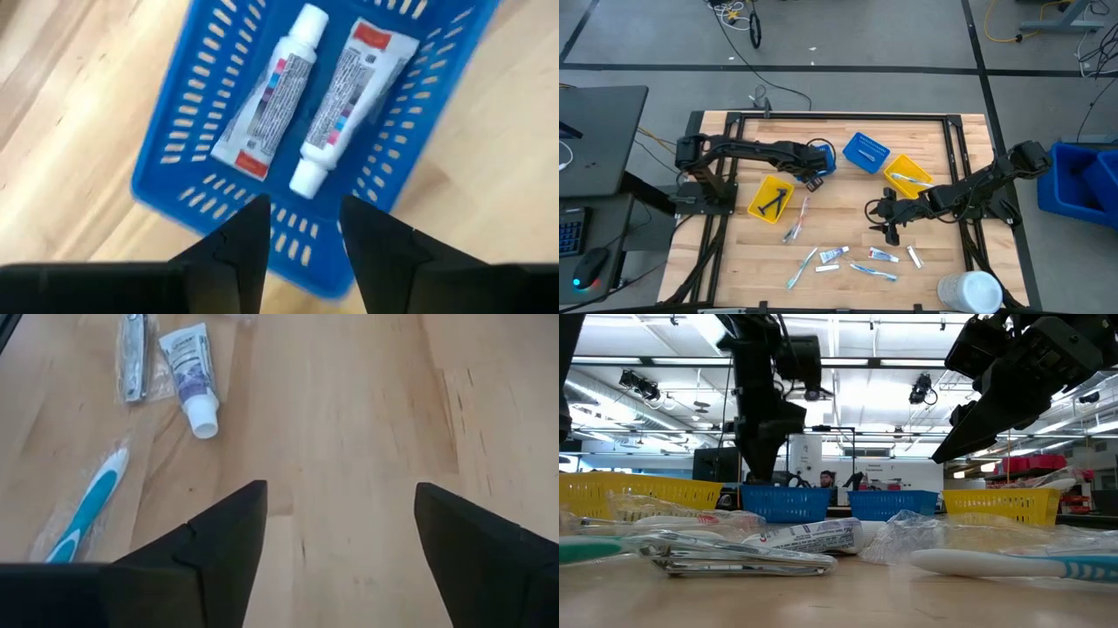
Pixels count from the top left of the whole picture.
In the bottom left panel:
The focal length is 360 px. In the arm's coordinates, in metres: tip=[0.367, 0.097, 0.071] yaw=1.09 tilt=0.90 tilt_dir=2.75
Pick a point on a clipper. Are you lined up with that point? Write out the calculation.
Clipper: pixel (133, 339)
Going straight down, the gripper lands at: (355, 552)
Gap right in the picture: about -0.152 m
Gap up in the picture: about 0.149 m
Picture right, in the arm's axes = (cos(yaw), sin(yaw)) = (cos(1.09), sin(1.09)) = (0.462, 0.887)
Picture up, in the arm's axes = (-sin(yaw), cos(yaw)) = (-0.887, 0.462)
Move = gap right * picture right + gap up * picture up = -0.152 * (0.462, 0.887) + 0.149 * (-0.887, 0.462) = (-0.202, -0.066) m
New position = tip + move = (0.367, 0.097) + (-0.202, -0.066) = (0.165, 0.031) m
Length of the move = sqrt((-0.202)^2 + (-0.066)^2) = 0.213 m
Lined up (within 0.02 m)? 0.213 >= 0.02, so no
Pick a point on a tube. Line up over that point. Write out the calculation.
Tube: pixel (191, 377)
Going straight down, the gripper lands at: (355, 552)
Gap right in the picture: about -0.097 m
Gap up in the picture: about 0.103 m
Picture right, in the arm's axes = (cos(yaw), sin(yaw)) = (cos(1.09), sin(1.09)) = (0.462, 0.887)
Picture up, in the arm's axes = (-sin(yaw), cos(yaw)) = (-0.887, 0.462)
Move = gap right * picture right + gap up * picture up = -0.097 * (0.462, 0.887) + 0.103 * (-0.887, 0.462) = (-0.136, -0.038) m
New position = tip + move = (0.367, 0.097) + (-0.136, -0.038) = (0.231, 0.059) m
Length of the move = sqrt((-0.136)^2 + (-0.038)^2) = 0.141 m
Lined up before moving (within 0.02 m)? 0.141 >= 0.02, so no
